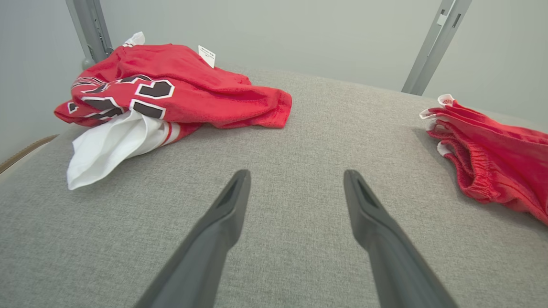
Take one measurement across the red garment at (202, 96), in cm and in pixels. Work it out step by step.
Physical size ≈ 25.0 cm
Edges: (79, 77), (289, 110)
Apparent size = √((289 - 79)² + (110 - 77)²) = 213 px
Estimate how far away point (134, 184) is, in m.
0.21
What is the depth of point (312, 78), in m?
0.45
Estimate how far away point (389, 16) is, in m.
0.64
